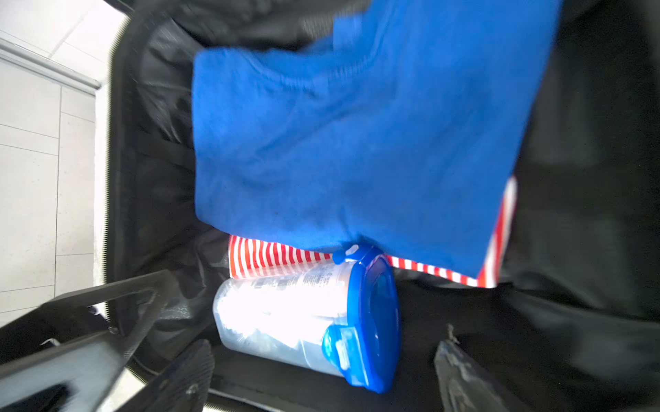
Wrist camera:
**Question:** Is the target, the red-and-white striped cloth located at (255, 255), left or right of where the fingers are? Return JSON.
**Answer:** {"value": "left"}

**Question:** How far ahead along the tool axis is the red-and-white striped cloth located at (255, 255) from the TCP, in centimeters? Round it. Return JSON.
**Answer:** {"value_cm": 13}

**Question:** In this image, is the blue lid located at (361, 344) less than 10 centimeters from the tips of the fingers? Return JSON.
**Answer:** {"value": true}

